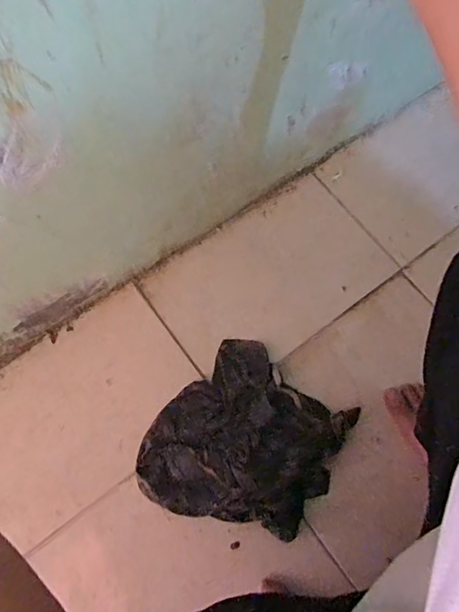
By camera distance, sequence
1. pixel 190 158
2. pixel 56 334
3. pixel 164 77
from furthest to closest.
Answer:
pixel 56 334, pixel 190 158, pixel 164 77

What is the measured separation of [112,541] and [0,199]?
0.539 metres

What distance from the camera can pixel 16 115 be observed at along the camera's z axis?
1.423ft

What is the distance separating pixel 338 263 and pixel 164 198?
34.2cm

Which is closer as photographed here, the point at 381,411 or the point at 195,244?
the point at 381,411

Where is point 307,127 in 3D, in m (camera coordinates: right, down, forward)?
(0.128, -0.294, 0.775)

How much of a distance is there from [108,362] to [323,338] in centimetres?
37.5

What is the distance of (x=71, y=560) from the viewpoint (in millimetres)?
726

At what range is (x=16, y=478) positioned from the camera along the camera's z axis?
30.00 inches

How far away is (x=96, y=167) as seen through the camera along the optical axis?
1.787ft

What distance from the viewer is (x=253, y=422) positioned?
0.749m

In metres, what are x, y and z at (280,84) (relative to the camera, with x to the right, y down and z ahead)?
(0.069, -0.300, 0.638)

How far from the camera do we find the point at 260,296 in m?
0.828

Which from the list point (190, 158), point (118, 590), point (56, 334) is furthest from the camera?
point (56, 334)

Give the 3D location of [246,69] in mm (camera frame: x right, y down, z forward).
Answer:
(21, -287, 571)

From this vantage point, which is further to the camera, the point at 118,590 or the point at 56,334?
the point at 56,334

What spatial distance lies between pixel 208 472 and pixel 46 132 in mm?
527

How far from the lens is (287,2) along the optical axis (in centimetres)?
52.3

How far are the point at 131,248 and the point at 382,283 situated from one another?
44.3cm

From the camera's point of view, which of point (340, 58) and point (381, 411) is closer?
point (340, 58)

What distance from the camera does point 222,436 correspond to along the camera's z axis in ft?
2.440

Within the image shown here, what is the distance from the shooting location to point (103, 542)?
735mm

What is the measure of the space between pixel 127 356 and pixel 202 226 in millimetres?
266
